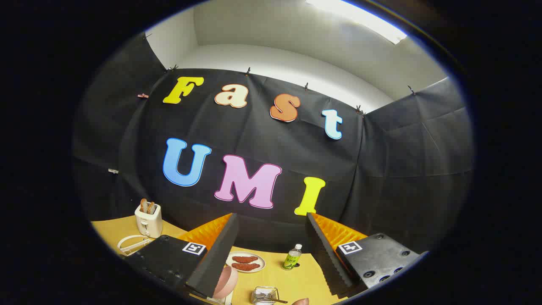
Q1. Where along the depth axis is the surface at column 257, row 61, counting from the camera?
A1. Approximately 1106 mm

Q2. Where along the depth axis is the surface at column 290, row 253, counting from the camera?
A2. Approximately 464 mm

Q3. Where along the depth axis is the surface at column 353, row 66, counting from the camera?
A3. Approximately 1282 mm

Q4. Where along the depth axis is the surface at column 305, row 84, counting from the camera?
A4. Approximately 1122 mm

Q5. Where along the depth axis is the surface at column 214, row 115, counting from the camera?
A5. Approximately 766 mm

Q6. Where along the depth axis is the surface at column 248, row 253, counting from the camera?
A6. Approximately 555 mm

